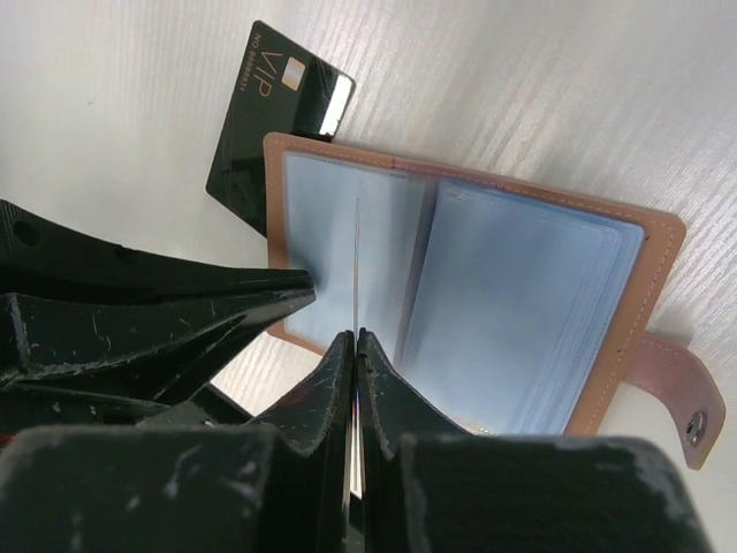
Identify whichever of point (515, 106) and point (116, 91) lies farther from the camera.
=> point (116, 91)
I'd like the distance from the camera to point (594, 153).
=> about 0.146 m
Farther one, point (557, 146) or point (463, 293)?
=> point (463, 293)
Guess how far point (177, 260) is from the lens.
=> about 0.166 m
Report the depth value at point (430, 174).
=> about 0.170 m
